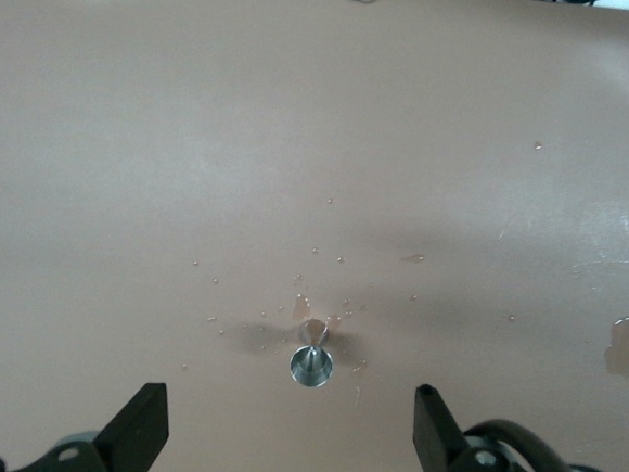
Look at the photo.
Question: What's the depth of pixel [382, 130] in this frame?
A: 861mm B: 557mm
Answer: B: 557mm

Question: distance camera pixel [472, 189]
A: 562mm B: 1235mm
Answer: A: 562mm

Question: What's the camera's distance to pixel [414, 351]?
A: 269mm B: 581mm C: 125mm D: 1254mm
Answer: B: 581mm

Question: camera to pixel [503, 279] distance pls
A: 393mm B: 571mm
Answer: B: 571mm

